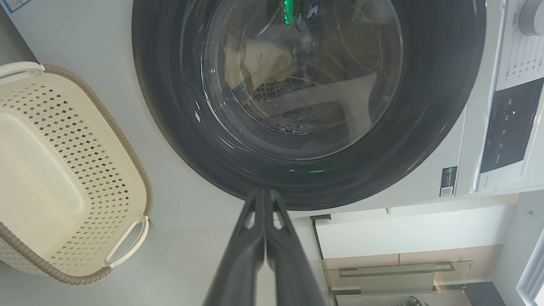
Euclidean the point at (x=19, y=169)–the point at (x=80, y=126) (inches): 4.3
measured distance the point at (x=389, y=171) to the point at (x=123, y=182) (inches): 17.4
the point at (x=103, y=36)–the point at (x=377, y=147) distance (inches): 17.9
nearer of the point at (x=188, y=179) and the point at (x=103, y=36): point at (x=103, y=36)
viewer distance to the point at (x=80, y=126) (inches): 14.8
